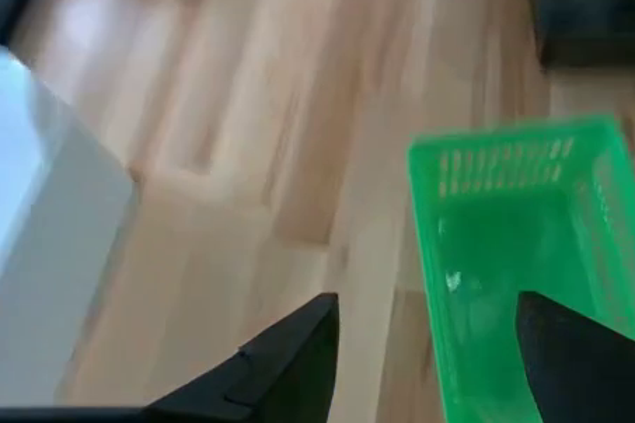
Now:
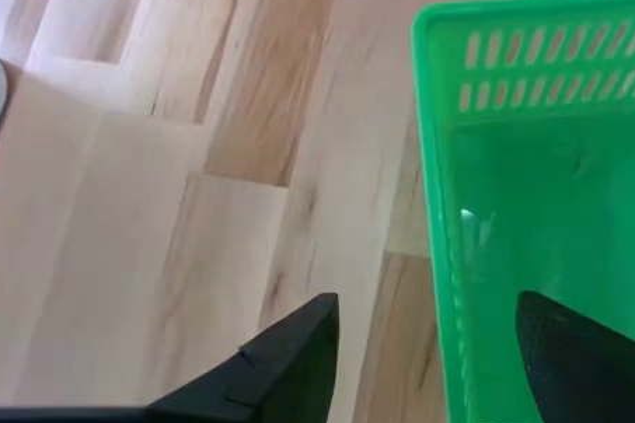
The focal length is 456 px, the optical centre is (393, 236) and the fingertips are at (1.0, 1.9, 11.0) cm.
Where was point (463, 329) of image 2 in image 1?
[448, 337]
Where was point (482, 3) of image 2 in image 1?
[447, 137]
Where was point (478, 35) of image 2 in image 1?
[446, 154]
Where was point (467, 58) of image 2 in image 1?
[441, 167]
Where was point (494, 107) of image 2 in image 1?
[462, 192]
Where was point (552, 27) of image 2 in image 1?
[490, 147]
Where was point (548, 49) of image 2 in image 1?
[490, 159]
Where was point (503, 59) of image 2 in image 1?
[464, 166]
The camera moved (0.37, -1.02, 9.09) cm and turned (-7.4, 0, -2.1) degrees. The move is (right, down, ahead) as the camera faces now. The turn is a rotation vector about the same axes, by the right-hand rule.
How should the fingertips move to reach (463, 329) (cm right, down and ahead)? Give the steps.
Same point in image 1: (448, 337)
Lens distortion: small
With the camera's turn undone = (448, 337) rotated by (7.4, 0, 2.1) degrees = (444, 279)
Disparity in y = 279 - 329 = -50 px
Pixels from centre = 279 - 236 = 43 px
Depth = (focal length × move down - pixels from centre × move ahead) / disparity = (456 × (-1.02) - 43 × 9.09) / (-50) = (-465.12 - 390.87) / (-50) = -855.99 / (-50) = 17.1 cm
Right of the camera = (x - centre x) × depth / focal length = (463 - 393) × 17.1 / 456 = 2.6 cm
Down from the camera = (y - centre y) × depth / focal length = (329 - 236) × 17.1 / 456 = 3.5 cm
Offset = (right, down, depth) - fingertips = (2.6, 3.5, 17.1) - (1.0, 1.9, 11.0) = (1.6, 1.6, 6.1) cm
Between the fingers? no
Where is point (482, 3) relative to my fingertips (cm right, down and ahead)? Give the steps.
Same point in image 1: (447, 137)
Lens distortion: small
With the camera's turn undone = (447, 137) rotated by (7.4, 0, 2.1) degrees = (454, 75)
Disparity in y = 75 - 3 = 72 px
Pixels from centre = 75 - 236 = -161 px
Depth = (focal length × move down - pixels from centre × move ahead) / disparity = (456 × (-1.02) - (-161) × 9.09) / 72 = (-465.12 - (-1463.49)) / 72 = 998.37 / 72 = 13.9 cm
Right of the camera = (x - centre x) × depth / focal length = (482 - 393) × 13.9 / 456 = 2.7 cm
Down from the camera = (y - centre y) × depth / focal length = (3 - 236) × 13.9 / 456 = -7.1 cm
Offset = (right, down, depth) - fingertips = (2.7, -7.1, 13.9) - (1.0, 1.9, 11.0) = (1.7, -9.0, 2.9) cm
Between the fingers? no
